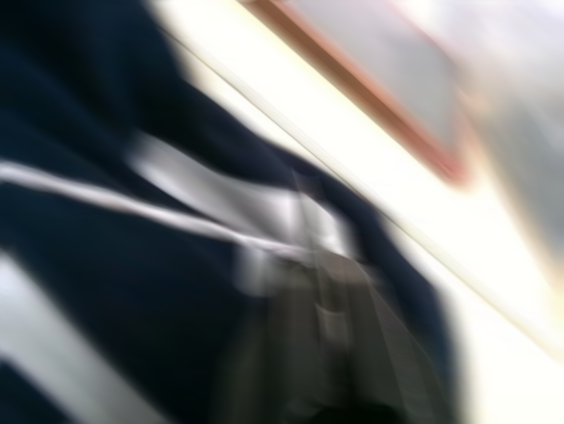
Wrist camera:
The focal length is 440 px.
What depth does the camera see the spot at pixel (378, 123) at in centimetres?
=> 28.6 cm
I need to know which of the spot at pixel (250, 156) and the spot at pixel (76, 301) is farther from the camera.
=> the spot at pixel (250, 156)
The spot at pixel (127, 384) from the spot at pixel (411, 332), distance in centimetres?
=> 7.0 cm
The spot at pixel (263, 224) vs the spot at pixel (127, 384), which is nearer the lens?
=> the spot at pixel (127, 384)
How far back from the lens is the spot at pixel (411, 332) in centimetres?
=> 7.0 cm
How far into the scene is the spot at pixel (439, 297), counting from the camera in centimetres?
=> 17.4 cm
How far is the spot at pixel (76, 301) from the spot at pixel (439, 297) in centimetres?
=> 13.4 cm
